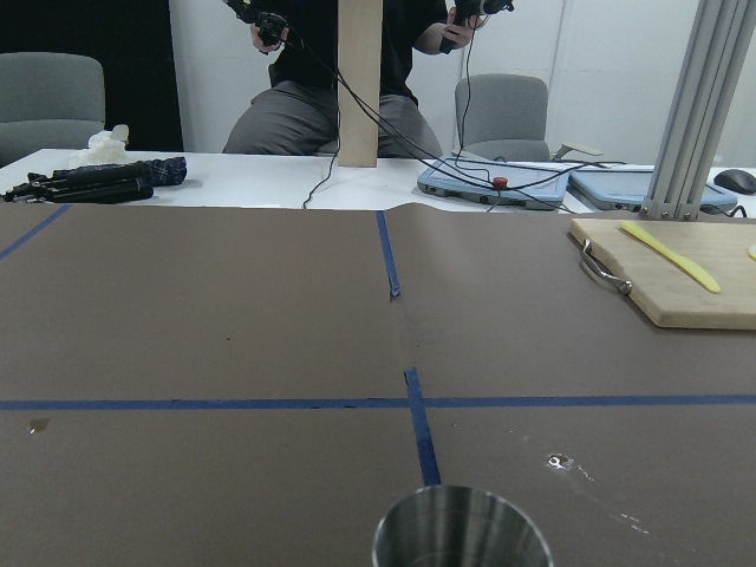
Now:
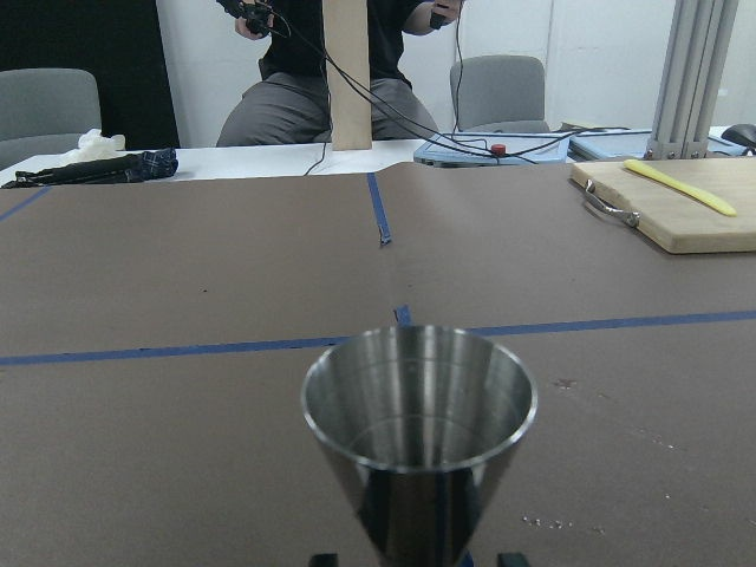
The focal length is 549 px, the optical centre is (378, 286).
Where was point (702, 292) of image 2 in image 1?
[683, 372]
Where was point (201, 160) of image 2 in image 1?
[209, 167]
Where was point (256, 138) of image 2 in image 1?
[264, 147]
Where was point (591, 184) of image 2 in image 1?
[588, 245]
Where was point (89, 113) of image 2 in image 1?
[93, 101]
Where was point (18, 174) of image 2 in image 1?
[31, 176]
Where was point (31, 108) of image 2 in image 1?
[35, 92]
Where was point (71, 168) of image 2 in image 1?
[83, 172]
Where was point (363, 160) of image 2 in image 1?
[368, 179]
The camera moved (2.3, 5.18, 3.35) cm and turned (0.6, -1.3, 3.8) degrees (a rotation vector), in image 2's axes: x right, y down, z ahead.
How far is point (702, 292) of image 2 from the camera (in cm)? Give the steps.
In image 1: (683, 372)
Lens distortion: small
Without the rotation = (683, 372) rotated by (-0.6, 1.3, -3.8) degrees = (705, 358)
Parallax in y = 358 - 292 = 66 px
Pixels from centre = 358 - 286 = 72 px
Depth = (focal length × move down - pixels from centre × move ahead) / parallax = (549 × 5.18 - 72 × 3.35) / 66 = (2843.82 - 241.2) / 66 = 2602.62 / 66 = 39.4 cm
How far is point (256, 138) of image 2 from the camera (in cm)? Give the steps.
In image 1: (264, 147)
Lens distortion: small
Without the rotation = (264, 147) rotated by (-0.6, 1.3, -3.8) degrees = (269, 161)
Parallax in y = 161 - 138 = 23 px
Pixels from centre = 161 - 286 = -125 px
Depth = (focal length × move down - pixels from centre × move ahead) / parallax = (549 × 5.18 - (-125) × 3.35) / 23 = (2843.82 - (-418.75)) / 23 = 3262.57 / 23 = 141.9 cm
